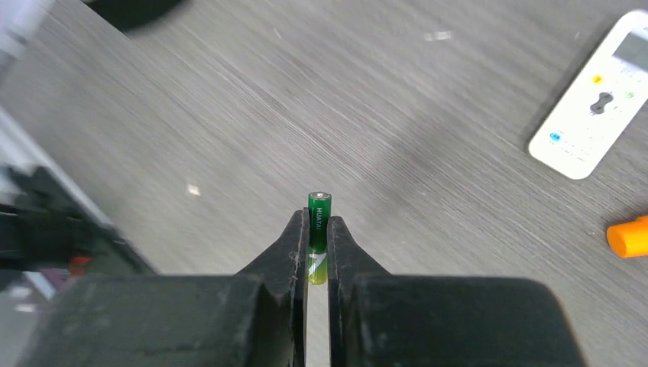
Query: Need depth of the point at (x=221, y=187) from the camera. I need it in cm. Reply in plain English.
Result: The point at (x=221, y=187) has a depth from the camera of 35.3 centimeters.
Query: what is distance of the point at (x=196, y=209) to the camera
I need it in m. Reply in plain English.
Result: Relative to the camera, the point at (x=196, y=209) sits at a depth of 0.359 meters.
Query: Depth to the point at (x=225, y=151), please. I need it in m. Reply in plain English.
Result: Relative to the camera, the point at (x=225, y=151) sits at a depth of 0.353 meters.
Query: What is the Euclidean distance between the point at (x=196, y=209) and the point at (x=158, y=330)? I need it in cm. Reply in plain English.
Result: Taking depth into account, the point at (x=196, y=209) and the point at (x=158, y=330) are 35.2 centimeters apart.
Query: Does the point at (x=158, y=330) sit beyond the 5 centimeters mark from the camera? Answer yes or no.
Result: No
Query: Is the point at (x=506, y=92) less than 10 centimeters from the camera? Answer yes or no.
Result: No
